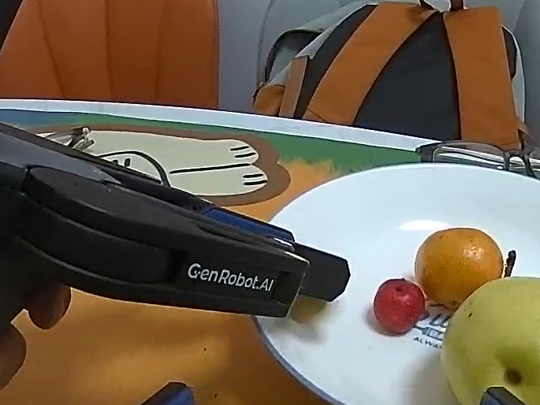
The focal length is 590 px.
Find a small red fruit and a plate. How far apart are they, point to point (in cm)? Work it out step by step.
Small red fruit: at (398, 299), depth ~ 26.6 cm
Plate: at (372, 218), depth ~ 32.5 cm
Difference across the image ~ 4.1 cm
Depth difference = 32.5 - 26.6 = 5.9 cm
Straight-line distance = sqrt(difference across the image**2 + depth difference**2) = sqrt(4.1**2 + 5.9**2) = 7.2 cm
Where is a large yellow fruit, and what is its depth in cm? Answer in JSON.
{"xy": [525, 336], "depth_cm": 18.9}
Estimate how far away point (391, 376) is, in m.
0.25
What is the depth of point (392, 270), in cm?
31.0
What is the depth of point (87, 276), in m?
0.13
